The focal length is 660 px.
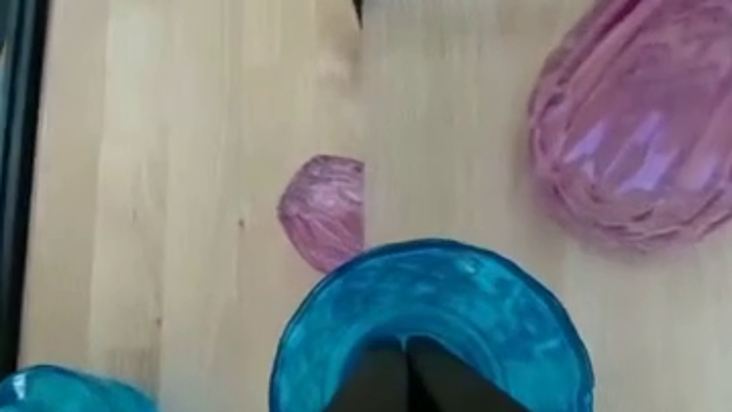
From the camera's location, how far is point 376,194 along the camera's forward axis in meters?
0.23

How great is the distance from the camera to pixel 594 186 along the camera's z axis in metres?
0.18

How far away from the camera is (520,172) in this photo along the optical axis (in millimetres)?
221

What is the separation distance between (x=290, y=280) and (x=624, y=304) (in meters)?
0.21

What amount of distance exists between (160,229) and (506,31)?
0.24 meters

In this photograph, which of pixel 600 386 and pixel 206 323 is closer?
pixel 600 386

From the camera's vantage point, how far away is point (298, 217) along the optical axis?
0.34 m

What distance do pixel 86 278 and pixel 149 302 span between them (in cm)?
4.6

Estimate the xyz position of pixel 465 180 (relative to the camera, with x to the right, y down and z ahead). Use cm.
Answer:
(3.3, -0.8, 22.4)

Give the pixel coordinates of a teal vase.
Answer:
(496, 337)

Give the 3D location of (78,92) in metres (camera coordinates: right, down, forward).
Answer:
(-0.188, -0.074, 0.430)

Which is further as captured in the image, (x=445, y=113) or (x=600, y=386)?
(x=445, y=113)

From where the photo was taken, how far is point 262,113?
1.328 feet

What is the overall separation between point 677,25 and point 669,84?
0.049ft

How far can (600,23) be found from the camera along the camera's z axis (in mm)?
158

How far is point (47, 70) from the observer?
17.29 inches

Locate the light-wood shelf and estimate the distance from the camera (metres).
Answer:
[639, 370], 0.198 metres

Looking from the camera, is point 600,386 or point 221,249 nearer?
point 600,386

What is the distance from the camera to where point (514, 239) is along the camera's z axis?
0.21 m
